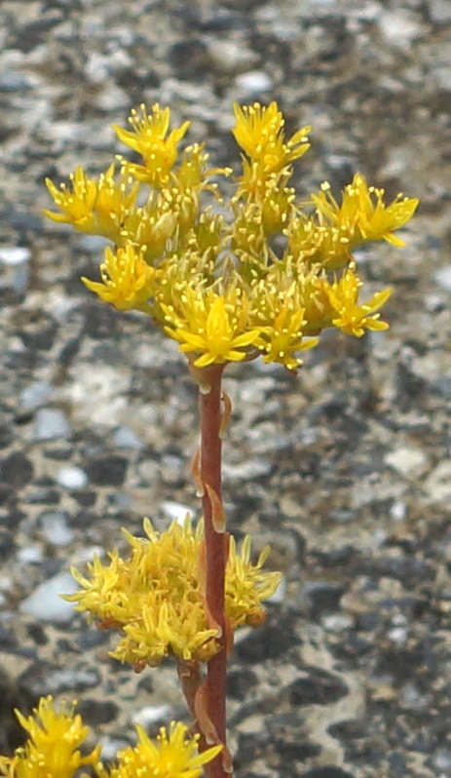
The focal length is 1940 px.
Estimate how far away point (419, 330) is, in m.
0.457
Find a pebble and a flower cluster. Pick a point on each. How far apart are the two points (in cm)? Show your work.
Pebble: at (52, 600), depth: about 38.4 cm
Flower cluster: at (236, 252), depth: about 23.9 cm
Difference in the image plane: about 6.9 cm
Depth difference = 38.4 - 23.9 = 14.5 cm
Distance = sqrt(difference in the image plane^2 + depth difference^2) = sqrt(6.9^2 + 14.5^2) = 16.1 cm
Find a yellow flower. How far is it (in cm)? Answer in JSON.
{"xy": [169, 596], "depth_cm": 25.2}
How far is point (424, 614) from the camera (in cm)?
38.5
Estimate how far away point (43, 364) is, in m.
0.444
